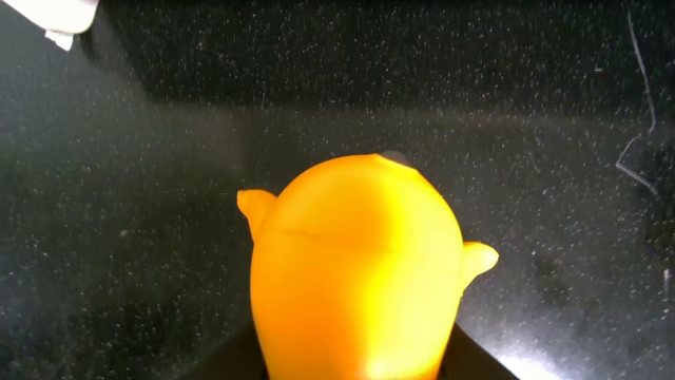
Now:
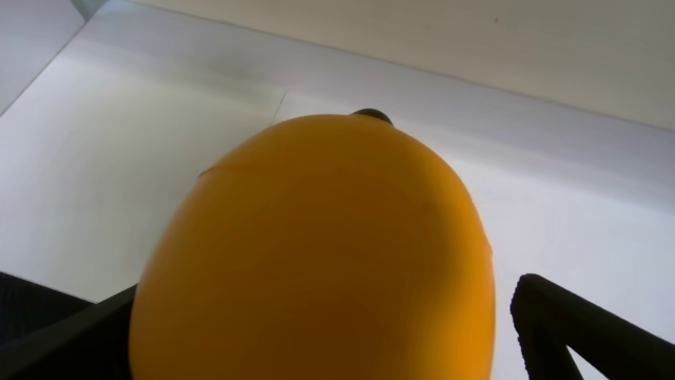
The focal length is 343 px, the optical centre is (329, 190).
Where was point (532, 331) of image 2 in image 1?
on the gripper
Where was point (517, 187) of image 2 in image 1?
out of view
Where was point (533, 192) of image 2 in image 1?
out of view
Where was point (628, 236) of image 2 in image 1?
out of view
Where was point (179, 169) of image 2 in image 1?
out of view
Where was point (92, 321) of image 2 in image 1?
on the gripper
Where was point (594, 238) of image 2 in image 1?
out of view
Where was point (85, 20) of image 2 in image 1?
out of view
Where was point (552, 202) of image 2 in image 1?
out of view
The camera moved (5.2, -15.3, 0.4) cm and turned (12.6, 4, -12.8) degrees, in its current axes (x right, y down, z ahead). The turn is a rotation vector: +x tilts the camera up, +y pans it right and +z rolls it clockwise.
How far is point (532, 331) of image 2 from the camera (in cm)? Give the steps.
Match in image 1: it moves with the camera, so can't triangulate
Depth by eye ≈ 8.8 cm
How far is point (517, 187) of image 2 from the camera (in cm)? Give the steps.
Match in image 1: out of view, so can't triangulate
Depth by eye ≈ 19.2 cm
